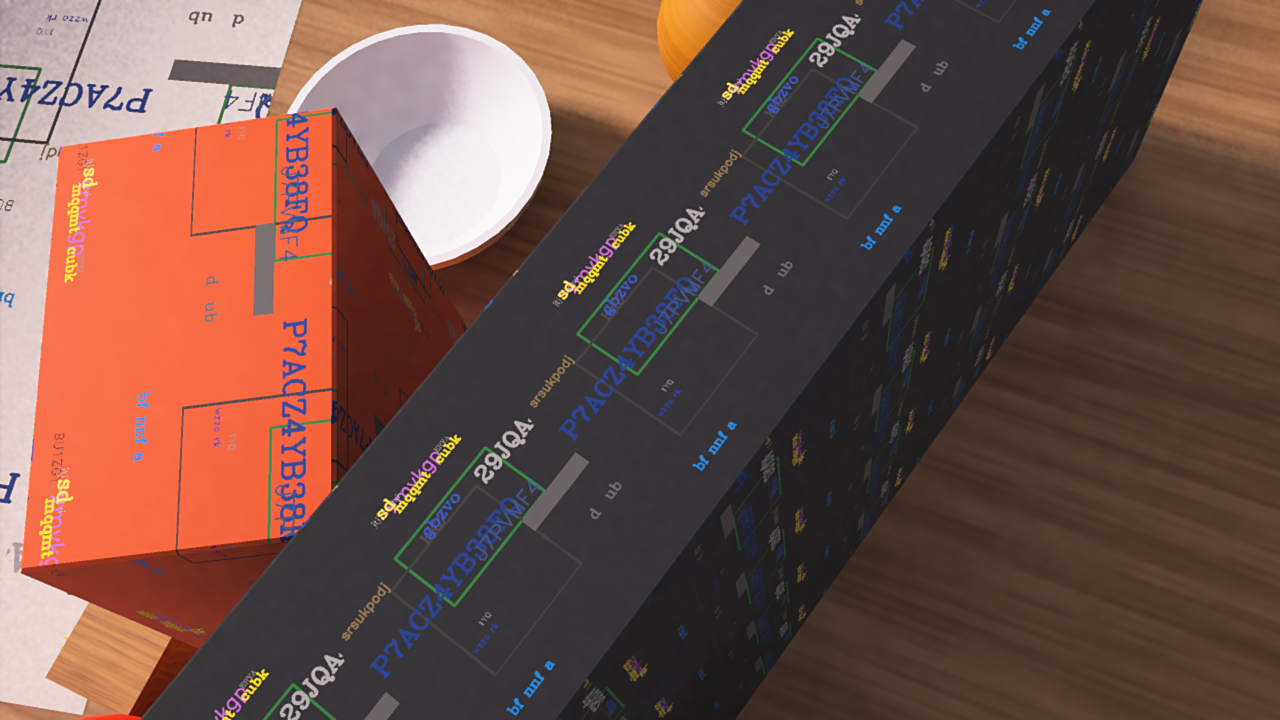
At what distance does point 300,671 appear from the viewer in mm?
222

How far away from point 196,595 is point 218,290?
0.217 feet

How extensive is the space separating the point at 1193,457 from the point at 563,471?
10.17 inches

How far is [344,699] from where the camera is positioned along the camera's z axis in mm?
219

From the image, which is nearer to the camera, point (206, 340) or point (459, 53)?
point (206, 340)

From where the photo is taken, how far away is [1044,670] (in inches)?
15.51

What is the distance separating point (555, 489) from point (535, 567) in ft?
0.045

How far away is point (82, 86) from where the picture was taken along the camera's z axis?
0.515 metres

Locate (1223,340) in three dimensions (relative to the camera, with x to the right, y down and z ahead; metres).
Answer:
(0.184, -0.006, 0.425)

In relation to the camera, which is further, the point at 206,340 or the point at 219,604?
the point at 219,604

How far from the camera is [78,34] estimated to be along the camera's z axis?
52.5 cm

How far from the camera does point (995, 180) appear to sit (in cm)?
26.5

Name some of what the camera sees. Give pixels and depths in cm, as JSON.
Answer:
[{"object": "bowl", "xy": [442, 130], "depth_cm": 48.4}]

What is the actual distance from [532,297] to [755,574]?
0.085 meters

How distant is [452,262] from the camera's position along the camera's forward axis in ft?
1.437

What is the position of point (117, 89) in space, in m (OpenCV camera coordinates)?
(-0.199, -0.103, 0.513)

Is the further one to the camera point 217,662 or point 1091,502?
point 1091,502

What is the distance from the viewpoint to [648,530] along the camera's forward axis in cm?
22.4
